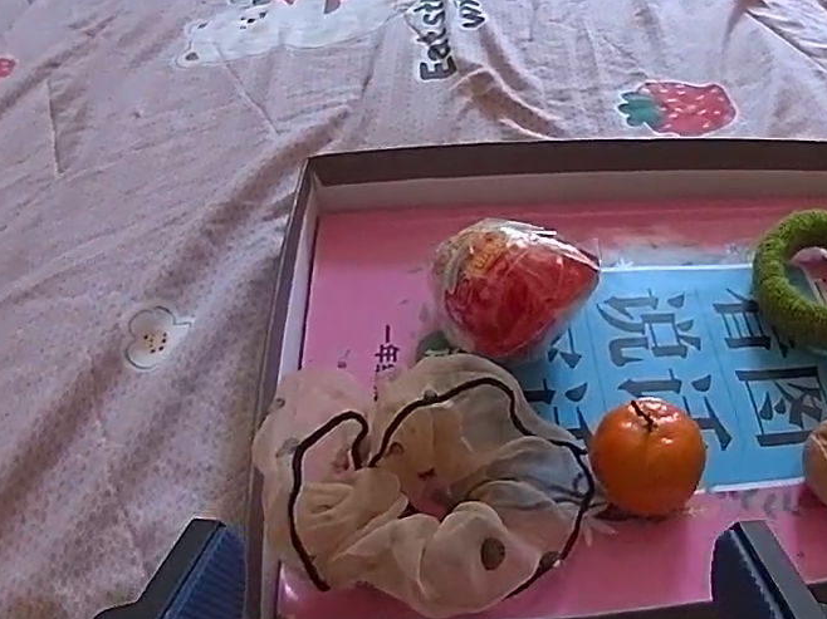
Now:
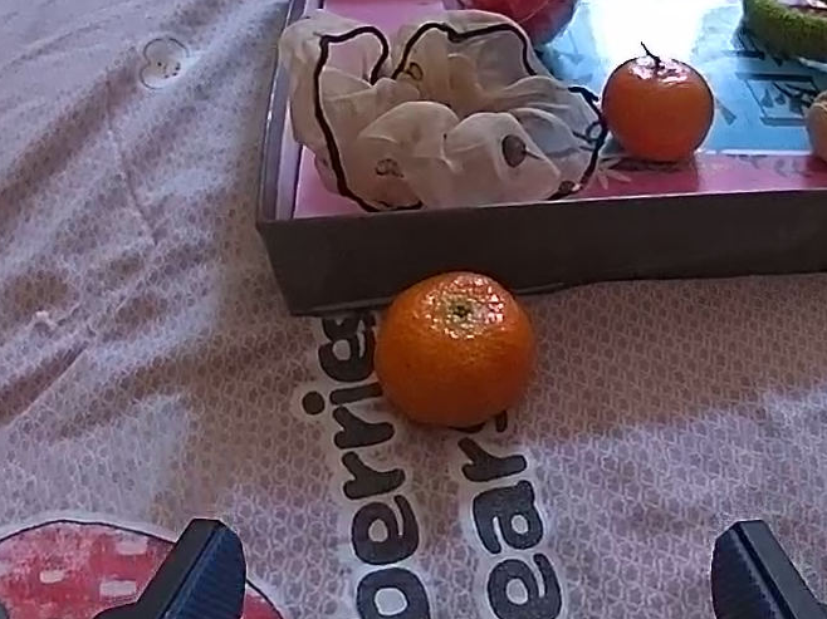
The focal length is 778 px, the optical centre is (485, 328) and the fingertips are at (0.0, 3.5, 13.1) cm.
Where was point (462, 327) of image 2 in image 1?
out of view
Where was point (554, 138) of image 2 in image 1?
[537, 512]
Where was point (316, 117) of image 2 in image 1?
[291, 541]
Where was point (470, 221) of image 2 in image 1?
out of view
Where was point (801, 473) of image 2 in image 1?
out of view
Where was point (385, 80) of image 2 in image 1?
[364, 472]
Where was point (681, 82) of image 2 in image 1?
[673, 441]
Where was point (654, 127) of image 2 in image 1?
[642, 490]
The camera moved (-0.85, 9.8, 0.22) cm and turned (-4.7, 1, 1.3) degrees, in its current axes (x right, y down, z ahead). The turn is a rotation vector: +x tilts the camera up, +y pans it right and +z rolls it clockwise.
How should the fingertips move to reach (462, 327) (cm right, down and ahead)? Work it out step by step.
In image 1: out of view, so can't triangulate
Depth ≈ 19.1 cm
Right of the camera = (x - centre x) · depth / focal length = (462 - 485) · 19.1 / 778 = -0.6 cm
Down from the camera = (y - centre y) · depth / focal length = (327 - 328) · 19.1 / 778 = 0.0 cm
From the fingertips = (right, down, depth) - fingertips = (-0.6, 0.0, 19.1) - (0.0, 3.5, 13.1) = (-0.6, -3.5, 6.0) cm
Would closing now pinch that exact spot? no
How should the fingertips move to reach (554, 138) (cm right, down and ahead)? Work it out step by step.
In image 1: (537, 512)
Lens distortion: small
Without the rotation = (537, 512) rotated by (4.7, -1, -1.3) degrees = (526, 445)
Disparity in y = 445 - 138 = 307 px
Pixels from centre = 445 - 328 = 117 px
Depth = (focal length · move down - pixels from centre · move ahead) / disparity = (778 · 9.8 - 117 · 0.22) / 307 = (7624.4 - 25.74) / 307 = 7598.66 / 307 = 24.8 cm
Right of the camera ≈ 2.3 cm
Down from the camera ≈ -6.2 cm
From the fingertips = (right, down, depth) - fingertips = (2.3, -6.2, 24.8) - (0.0, 3.5, 13.1) = (2.3, -9.7, 11.7) cm
Would closing now pinch that exact spot? no
